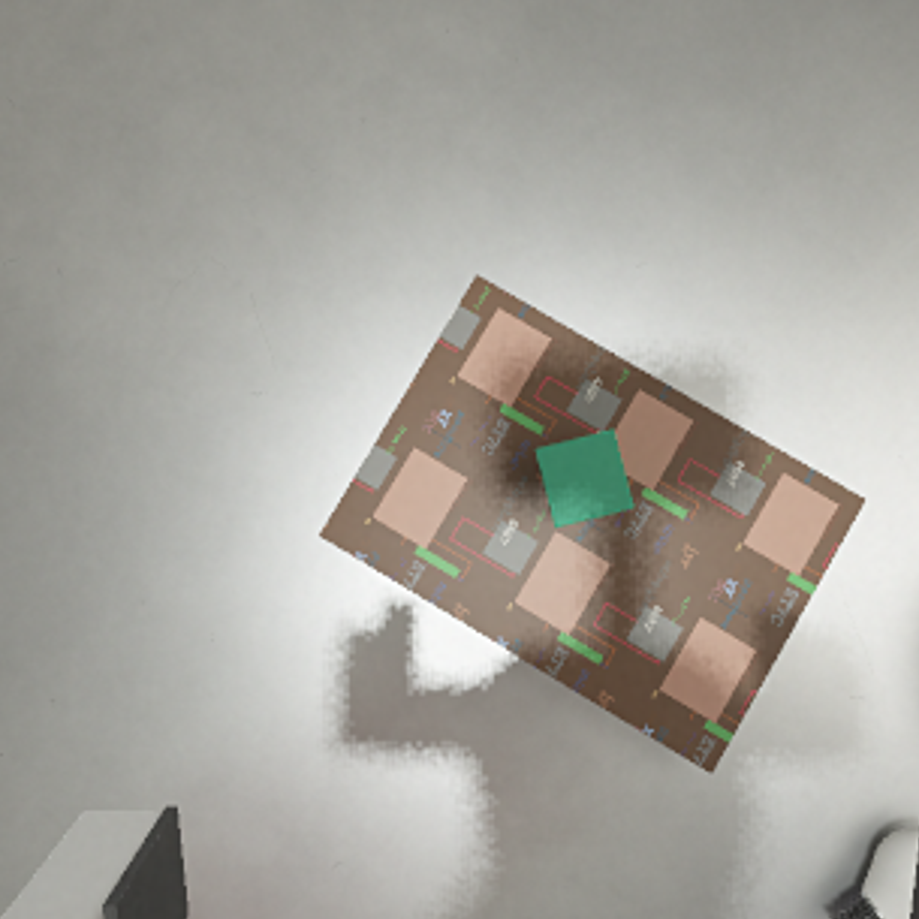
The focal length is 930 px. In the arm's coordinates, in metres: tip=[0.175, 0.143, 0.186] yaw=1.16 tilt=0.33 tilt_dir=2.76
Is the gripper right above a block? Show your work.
Block: at (586, 477)
Going straight down, the gripper lands at: (553, 648)
Offset right in the image ≈ 0.011 m
Offset up in the image ≈ 0.063 m
Image right, in the arm's axes = (cos(yaw), sin(yaw)) = (cos(1.16), sin(1.16)) = (0.399, 0.917)
Image up, in the arm's axes = (-sin(yaw), cos(yaw)) = (-0.917, 0.399)
Move = offset right × image right + offset up × image up = 0.011 × (0.399, 0.917) + 0.063 × (-0.917, 0.399) = (-0.053, 0.035) m
Goal = tip + move = (0.175, 0.143) + (-0.053, 0.035) = (0.122, 0.178) m
Distance to move = √((-0.053)² + 0.035²) = 0.064 m
Lined up (within 0.02 m)? 0.064 ≥ 0.02, so no
